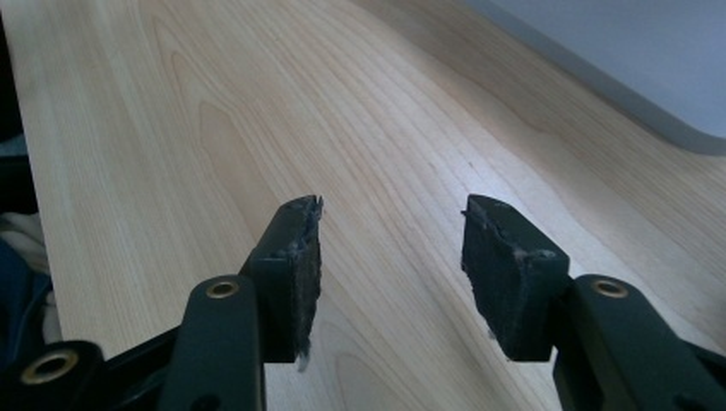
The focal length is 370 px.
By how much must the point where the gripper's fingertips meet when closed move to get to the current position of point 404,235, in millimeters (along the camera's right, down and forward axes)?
(10, 5, 54)

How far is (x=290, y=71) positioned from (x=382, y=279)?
5.45 inches

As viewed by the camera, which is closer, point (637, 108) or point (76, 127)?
point (637, 108)

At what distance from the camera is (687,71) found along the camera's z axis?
0.492ft

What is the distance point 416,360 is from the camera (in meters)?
0.15

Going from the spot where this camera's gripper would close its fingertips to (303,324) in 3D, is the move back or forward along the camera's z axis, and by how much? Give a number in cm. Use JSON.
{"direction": "back", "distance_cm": 2.9}

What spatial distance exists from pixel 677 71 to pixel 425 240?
0.12m

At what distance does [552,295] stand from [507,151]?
106mm

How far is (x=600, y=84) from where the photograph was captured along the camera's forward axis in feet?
0.53

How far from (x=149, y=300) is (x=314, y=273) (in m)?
0.15

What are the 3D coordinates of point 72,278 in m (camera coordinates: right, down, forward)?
(-0.169, 0.042, 0.216)

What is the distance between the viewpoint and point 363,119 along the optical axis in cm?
19.5

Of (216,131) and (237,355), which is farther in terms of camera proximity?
(216,131)

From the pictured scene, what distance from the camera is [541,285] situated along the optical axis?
0.239 ft

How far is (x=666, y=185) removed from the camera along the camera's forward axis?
0.474ft

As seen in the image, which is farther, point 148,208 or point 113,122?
point 113,122

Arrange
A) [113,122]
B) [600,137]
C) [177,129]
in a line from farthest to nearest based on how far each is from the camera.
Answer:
1. [113,122]
2. [177,129]
3. [600,137]

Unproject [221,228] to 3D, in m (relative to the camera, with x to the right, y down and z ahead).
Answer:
(-0.074, 0.012, 0.197)

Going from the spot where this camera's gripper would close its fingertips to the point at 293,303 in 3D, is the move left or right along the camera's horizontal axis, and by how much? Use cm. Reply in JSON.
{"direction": "left", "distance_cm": 2.3}

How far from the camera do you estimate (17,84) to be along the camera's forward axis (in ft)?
1.02

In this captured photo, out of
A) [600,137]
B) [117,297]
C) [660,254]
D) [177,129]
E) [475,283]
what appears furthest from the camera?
[177,129]

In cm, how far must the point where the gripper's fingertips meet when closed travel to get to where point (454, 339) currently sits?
6.2

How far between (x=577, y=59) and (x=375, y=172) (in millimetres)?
103

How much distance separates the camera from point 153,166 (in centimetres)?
22.8

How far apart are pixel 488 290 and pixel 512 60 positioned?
139 millimetres

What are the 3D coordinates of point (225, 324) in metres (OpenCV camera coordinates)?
(-0.023, 0.020, 0.062)

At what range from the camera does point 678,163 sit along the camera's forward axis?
0.15 metres
